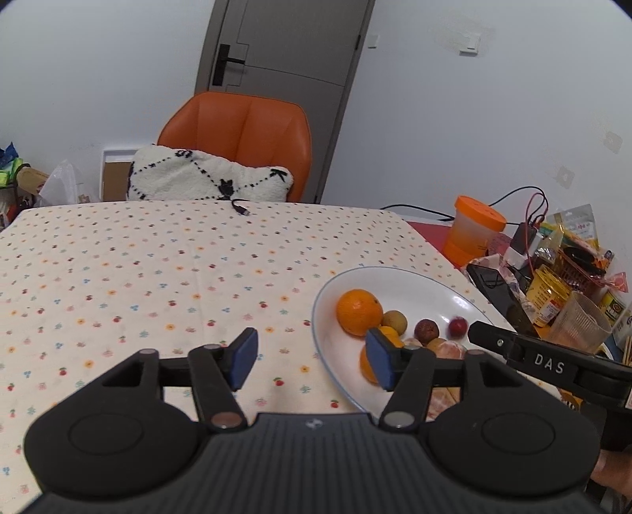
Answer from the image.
the spot at (450, 349) vs the white cushion at (209, 178) nearer camera - the spot at (450, 349)
the spot at (373, 15) vs the floral-print tabletop at (158, 277) nearer camera - the floral-print tabletop at (158, 277)
the spot at (445, 300) vs the spot at (321, 365) nearer camera - the spot at (321, 365)
the white plate at (395, 277) distance from lens - 0.315 m
the spot at (404, 287) distance from viewpoint - 0.314 m
range to the spot at (94, 253) - 0.274 m
